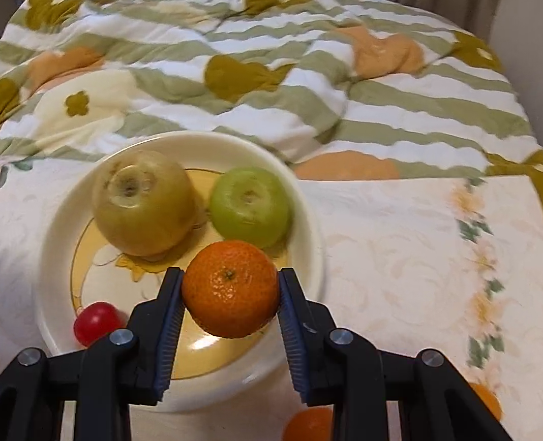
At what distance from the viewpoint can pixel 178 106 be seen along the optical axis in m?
0.58

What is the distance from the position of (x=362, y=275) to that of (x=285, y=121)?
31.0cm

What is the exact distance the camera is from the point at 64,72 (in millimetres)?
628

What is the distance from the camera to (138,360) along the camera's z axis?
6.6 cm

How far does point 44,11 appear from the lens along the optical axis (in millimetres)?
630

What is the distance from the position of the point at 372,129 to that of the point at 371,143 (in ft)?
0.15

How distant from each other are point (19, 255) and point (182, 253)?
6.51 inches

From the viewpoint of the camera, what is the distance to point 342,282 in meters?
0.21

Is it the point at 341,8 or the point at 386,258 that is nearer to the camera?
the point at 386,258

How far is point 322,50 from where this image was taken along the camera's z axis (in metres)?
0.57

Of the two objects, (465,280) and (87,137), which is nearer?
(465,280)

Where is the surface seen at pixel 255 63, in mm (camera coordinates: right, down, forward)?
(-26, -339, 615)

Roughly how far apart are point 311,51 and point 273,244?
52.6 cm

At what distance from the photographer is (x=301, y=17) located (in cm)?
73.1

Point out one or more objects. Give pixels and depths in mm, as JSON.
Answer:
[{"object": "flowery tablecloth", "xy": [405, 259], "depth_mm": 215}, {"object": "mandarin", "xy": [231, 288], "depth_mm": 98}, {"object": "plate", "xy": [308, 228], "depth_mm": 191}, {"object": "rumpled striped floral quilt", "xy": [228, 65], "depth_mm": 559}]

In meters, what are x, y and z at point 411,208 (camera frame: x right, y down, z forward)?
(0.117, -0.008, 0.242)

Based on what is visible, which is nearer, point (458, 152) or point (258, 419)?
point (258, 419)

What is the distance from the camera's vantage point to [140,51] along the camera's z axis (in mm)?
662
